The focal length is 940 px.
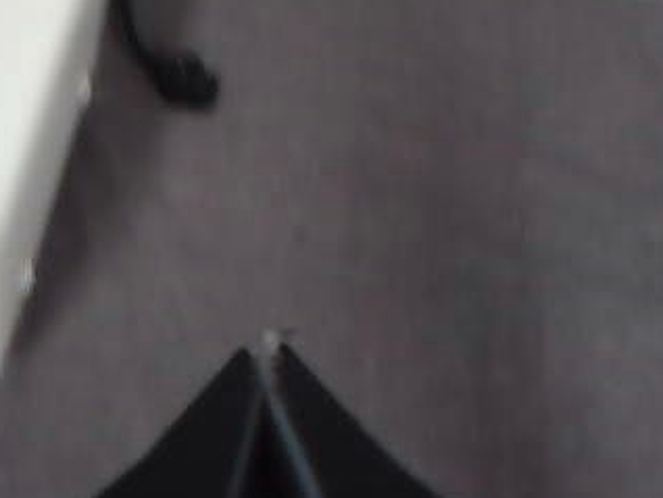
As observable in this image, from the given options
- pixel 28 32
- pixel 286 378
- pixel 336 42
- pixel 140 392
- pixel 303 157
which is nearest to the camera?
pixel 286 378

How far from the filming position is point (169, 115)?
596mm

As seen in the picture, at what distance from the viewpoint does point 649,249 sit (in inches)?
26.46

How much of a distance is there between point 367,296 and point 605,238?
7.31 inches

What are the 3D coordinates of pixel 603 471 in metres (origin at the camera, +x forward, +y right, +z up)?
(0.591, 0.163, -0.134)

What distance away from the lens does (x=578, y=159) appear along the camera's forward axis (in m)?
0.686

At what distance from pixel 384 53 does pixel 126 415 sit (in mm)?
318

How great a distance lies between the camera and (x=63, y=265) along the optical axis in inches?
21.09

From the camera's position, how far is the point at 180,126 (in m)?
0.595

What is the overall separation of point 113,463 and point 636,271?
1.224 feet

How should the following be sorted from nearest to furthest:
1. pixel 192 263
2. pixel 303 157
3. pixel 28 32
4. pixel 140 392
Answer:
pixel 28 32 → pixel 140 392 → pixel 192 263 → pixel 303 157

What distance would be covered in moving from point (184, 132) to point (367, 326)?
16.9cm

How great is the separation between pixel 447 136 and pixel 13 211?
1.256 ft

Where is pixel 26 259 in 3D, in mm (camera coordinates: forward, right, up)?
(454, -150, -5)

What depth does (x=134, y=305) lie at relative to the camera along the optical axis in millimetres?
539

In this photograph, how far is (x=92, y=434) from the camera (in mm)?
505

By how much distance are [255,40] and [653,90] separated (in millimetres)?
315

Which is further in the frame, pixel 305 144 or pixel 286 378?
pixel 305 144

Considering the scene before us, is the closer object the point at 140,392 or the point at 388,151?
the point at 140,392

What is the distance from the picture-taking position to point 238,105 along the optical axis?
61.5 centimetres

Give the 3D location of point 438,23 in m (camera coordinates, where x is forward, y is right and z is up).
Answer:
(0.698, 0.080, 0.168)

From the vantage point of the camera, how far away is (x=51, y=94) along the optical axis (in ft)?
1.164

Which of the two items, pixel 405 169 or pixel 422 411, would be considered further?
pixel 405 169
